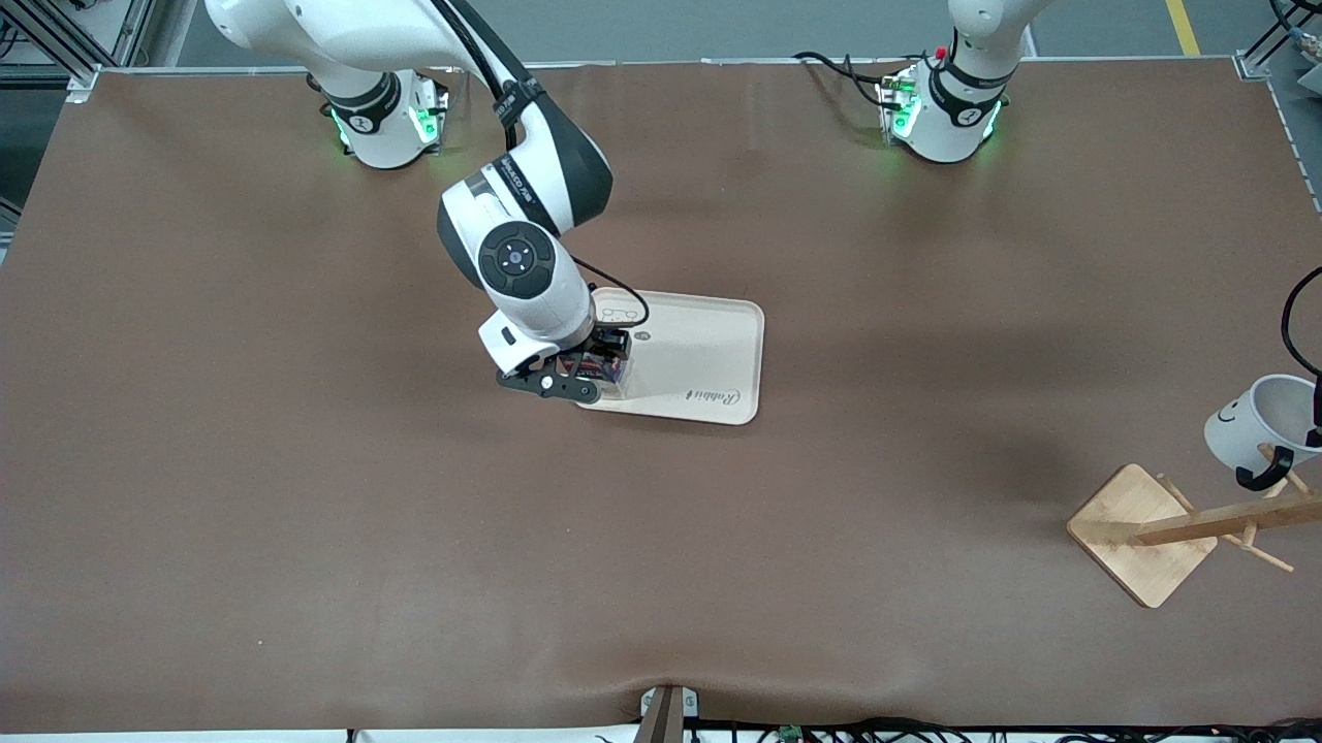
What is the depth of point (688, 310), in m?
1.16
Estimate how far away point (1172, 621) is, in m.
0.98
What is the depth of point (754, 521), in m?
1.04
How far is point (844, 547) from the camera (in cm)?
102.6
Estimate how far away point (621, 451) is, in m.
1.09
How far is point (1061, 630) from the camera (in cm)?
98.0
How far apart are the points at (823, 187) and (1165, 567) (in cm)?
80.7
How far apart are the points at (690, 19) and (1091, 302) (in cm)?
182.4
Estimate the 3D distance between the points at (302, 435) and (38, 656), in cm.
46.6
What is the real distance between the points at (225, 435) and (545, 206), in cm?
79.8
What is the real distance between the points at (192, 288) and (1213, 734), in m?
1.73
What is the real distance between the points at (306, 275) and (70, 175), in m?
0.54
